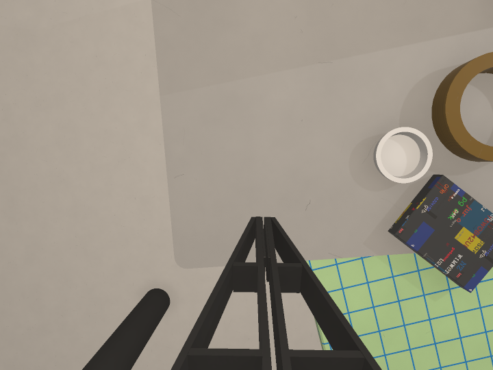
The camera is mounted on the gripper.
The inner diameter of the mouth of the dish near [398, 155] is 4.6 cm.
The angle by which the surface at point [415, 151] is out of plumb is 90 deg.
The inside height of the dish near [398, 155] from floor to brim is 1.1 cm.
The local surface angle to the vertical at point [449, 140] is 0 deg.
